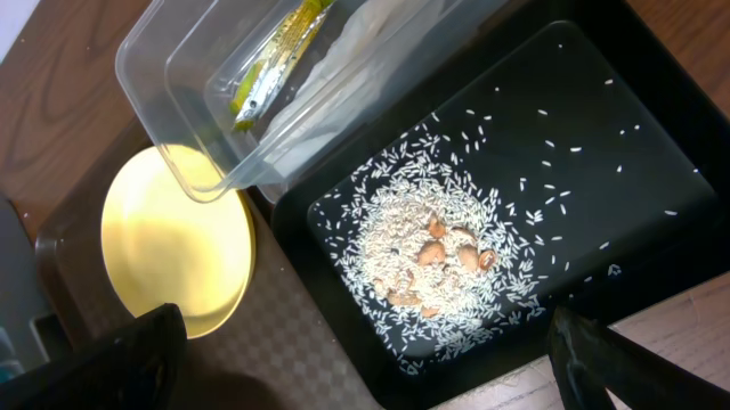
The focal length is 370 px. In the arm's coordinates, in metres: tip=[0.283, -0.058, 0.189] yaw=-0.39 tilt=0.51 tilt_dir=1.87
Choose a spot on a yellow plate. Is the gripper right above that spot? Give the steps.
Yellow plate: pixel (176, 239)
Going straight down, the gripper lands at: (450, 239)
Offset right in the picture ≈ -0.268 m
Offset up in the picture ≈ -0.014 m
Picture right, in the arm's axes = (cos(yaw), sin(yaw)) = (cos(-0.39), sin(-0.39)) = (0.925, -0.380)
Picture up, in the arm's axes = (-sin(yaw), cos(yaw)) = (0.380, 0.925)
Move = offset right × picture right + offset up × picture up = -0.268 × (0.925, -0.380) + (-0.014) × (0.380, 0.925) = (-0.253, 0.089) m
New position = tip + move = (0.283, -0.058) + (-0.253, 0.089) = (0.030, 0.031) m
Length of the move = √((-0.253)² + 0.089²) = 0.268 m
Lined up (within 0.02 m)? 0.268 ≥ 0.02, so no
